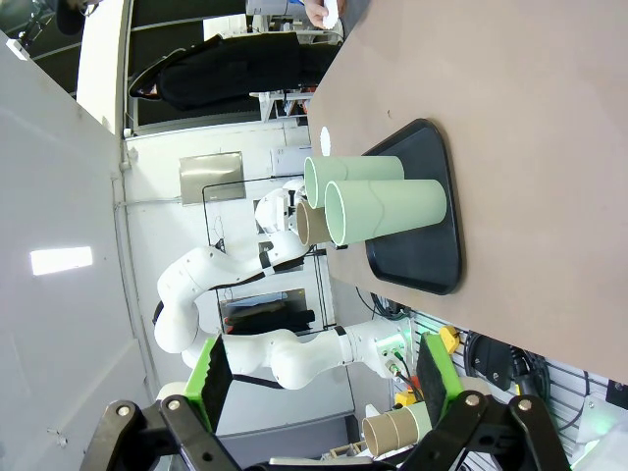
The distance of the light panel located at (62, 259) from the surface at (571, 358) is about 3074 mm.
The light panel located at (62, 259) sits 2341 mm from the camera.
From the viewpoint of this photo, the surface at (549, 25) is 240 mm away.
From the lens, the surface at (45, 229) is about 2123 mm away.
The vector from the surface at (196, 124) to the surface at (45, 229) has a length of 2550 mm.
In this image, the depth of the surface at (196, 124) is roughly 4189 mm.
